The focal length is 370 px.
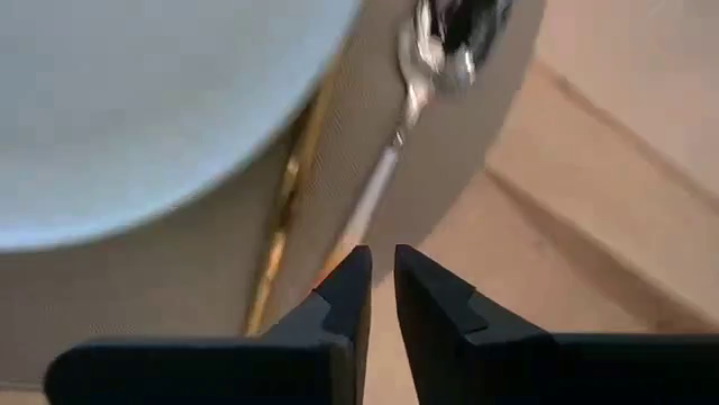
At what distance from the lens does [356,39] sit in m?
0.140

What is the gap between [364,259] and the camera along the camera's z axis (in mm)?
93

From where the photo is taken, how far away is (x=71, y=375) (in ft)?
0.110

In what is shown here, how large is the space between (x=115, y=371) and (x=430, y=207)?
0.437ft

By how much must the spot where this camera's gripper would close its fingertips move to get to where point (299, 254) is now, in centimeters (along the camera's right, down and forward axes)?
(-3.6, 0.3, 4.4)

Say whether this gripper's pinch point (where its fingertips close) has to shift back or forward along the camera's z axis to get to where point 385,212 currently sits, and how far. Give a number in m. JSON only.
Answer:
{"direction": "forward", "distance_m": 0.044}

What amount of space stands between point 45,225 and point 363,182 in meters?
0.115

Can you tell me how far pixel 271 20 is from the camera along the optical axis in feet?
0.441

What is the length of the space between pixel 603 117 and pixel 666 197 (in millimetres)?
49

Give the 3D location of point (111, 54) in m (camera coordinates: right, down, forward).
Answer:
(-0.090, -0.054, 0.132)

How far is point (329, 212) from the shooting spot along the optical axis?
0.496 ft

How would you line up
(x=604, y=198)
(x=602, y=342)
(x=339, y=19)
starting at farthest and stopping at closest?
(x=604, y=198), (x=339, y=19), (x=602, y=342)

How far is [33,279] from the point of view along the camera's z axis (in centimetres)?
14.5

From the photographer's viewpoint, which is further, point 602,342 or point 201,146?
point 201,146

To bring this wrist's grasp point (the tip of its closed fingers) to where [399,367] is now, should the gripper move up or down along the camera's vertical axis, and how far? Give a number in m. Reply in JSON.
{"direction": "down", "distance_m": 0.056}

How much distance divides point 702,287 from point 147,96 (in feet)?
0.850

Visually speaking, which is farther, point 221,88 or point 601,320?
point 601,320

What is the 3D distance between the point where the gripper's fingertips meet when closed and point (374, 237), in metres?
0.046

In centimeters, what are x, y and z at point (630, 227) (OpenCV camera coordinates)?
(12.4, 1.1, 16.5)

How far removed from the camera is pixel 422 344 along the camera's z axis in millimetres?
77

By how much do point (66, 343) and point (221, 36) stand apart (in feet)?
0.460

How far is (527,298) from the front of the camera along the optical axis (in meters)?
0.166

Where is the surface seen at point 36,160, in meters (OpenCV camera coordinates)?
(-0.119, -0.016, 0.133)

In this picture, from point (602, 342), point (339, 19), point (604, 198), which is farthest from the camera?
point (604, 198)

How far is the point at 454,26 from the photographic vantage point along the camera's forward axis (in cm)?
13.8

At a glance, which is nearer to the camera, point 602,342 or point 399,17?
point 602,342

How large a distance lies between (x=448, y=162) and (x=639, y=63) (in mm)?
91
